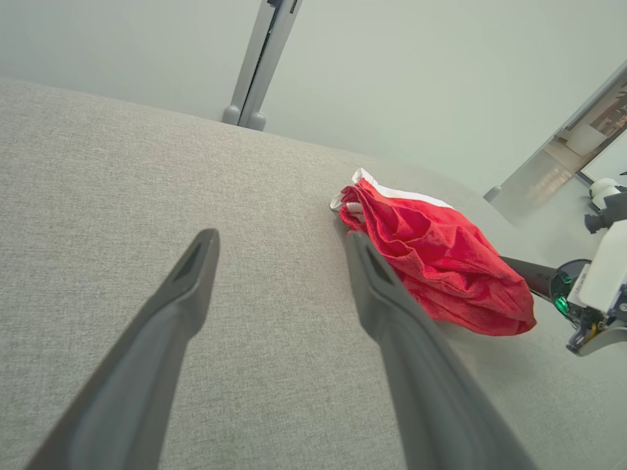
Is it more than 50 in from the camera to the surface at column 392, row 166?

Nope.

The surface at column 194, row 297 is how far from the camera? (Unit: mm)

78 mm.

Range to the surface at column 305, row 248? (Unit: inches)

11.8 in.

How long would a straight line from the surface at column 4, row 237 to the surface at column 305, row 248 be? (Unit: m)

0.227 m.

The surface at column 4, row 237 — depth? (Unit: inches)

7.0 in.

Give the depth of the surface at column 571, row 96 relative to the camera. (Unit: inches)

41.5 in.

